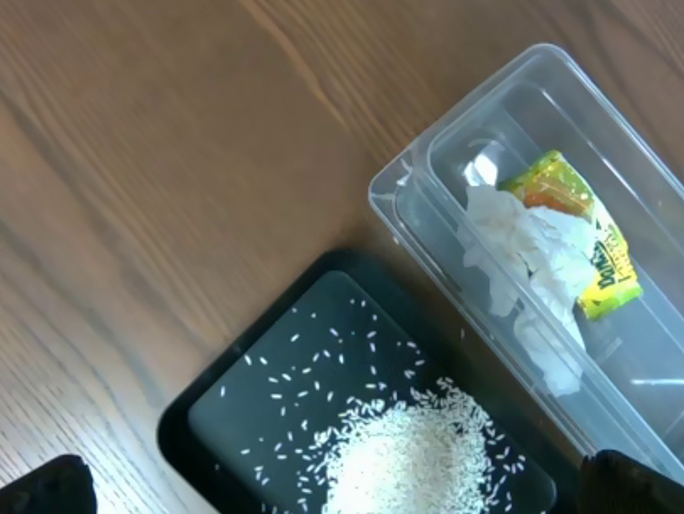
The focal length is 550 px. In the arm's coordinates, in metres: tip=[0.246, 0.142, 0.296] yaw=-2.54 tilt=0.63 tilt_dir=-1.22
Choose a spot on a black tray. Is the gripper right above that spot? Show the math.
Black tray: at (347, 296)
Spot straight below the gripper: (254, 397)
Gap right in the picture ≈ 0.067 m
Gap up in the picture ≈ 0.074 m
Picture right, in the arm's axes = (cos(yaw), sin(yaw)) = (cos(-2.54), sin(-2.54)) = (-0.824, -0.566)
Picture up, in the arm's axes = (-sin(yaw), cos(yaw)) = (0.566, -0.824)
Move = gap right × picture right + gap up × picture up = 0.067 × (-0.824, -0.566) + 0.074 × (0.566, -0.824) = (-0.013, -0.099) m
Target = tip + move = (0.246, 0.142) + (-0.013, -0.099) = (0.233, 0.043) m
Length of the move = √((-0.013)² + (-0.099)²) = 0.100 m
Lined up (within 0.02 m)? 0.100 ≥ 0.02, so no
